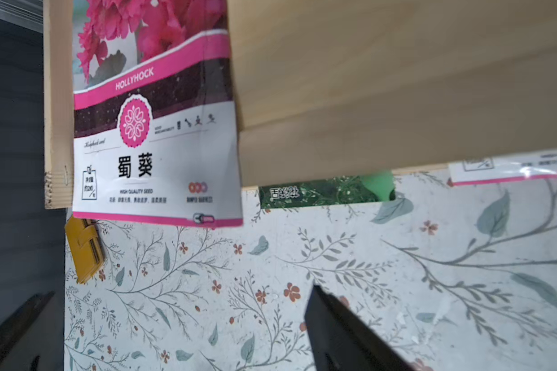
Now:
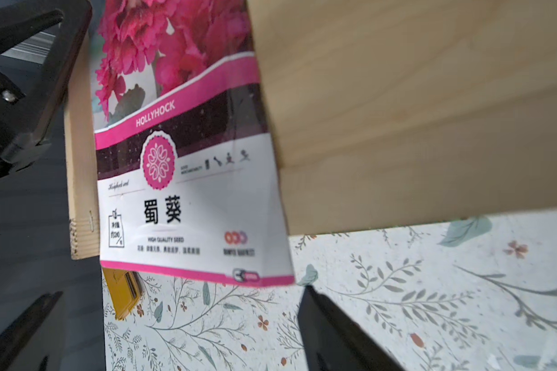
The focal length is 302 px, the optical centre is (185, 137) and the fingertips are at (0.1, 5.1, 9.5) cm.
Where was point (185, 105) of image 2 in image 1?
[163, 73]
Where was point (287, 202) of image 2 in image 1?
[243, 159]
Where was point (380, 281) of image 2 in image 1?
[320, 251]
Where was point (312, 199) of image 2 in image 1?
[263, 157]
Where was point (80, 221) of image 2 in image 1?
[55, 175]
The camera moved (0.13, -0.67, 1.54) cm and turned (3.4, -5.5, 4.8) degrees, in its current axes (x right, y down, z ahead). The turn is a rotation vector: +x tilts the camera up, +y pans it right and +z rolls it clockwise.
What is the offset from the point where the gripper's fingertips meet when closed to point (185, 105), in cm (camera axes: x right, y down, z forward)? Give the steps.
Same point in image 1: (163, 73)
Lens distortion: small, but non-square pixels can throw off triangulation
Depth by eye ≈ 12.3 cm
Right of the camera = (x − centre x) × depth ÷ focal length = (185 − 185) × 12.3 ÷ 302 = 0.0 cm
Down from the camera = (y − centre y) × depth ÷ focal length = (105 − 137) × 12.3 ÷ 302 = -1.3 cm
Offset = (right, down, depth) − fingertips = (0.0, -1.3, 12.3) − (0.1, 5.1, 9.5) = (-0.1, -6.4, 2.8) cm
Between the fingers? no
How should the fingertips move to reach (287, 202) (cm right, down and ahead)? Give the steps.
Same point in image 1: (243, 159)
Lens distortion: small
Corrected for the turn = (243, 159) rotated by (-3.4, 5.5, -4.8) degrees = (277, 172)
Disparity in y = 172 − 202 = -30 px
Pixels from centre = 172 − 137 = 35 px
Depth = (focal length × move down − pixels from centre × move ahead) ÷ disparity = (302 × (-0.67) − 35 × 1.54) ÷ (-30) = (-202.34 − 53.9) ÷ (-30) = -256.24 ÷ (-30) = 8.5 cm
Right of the camera = (x − centre x) × depth ÷ focal length = (287 − 185) × 8.5 ÷ 302 = 2.9 cm
Down from the camera = (y − centre y) × depth ÷ focal length = (202 − 137) × 8.5 ÷ 302 = 1.8 cm
Offset = (right, down, depth) − fingertips = (2.9, 1.8, 8.5) − (0.1, 5.1, 9.5) = (2.8, -3.3, -1.0) cm
Between the fingers? no
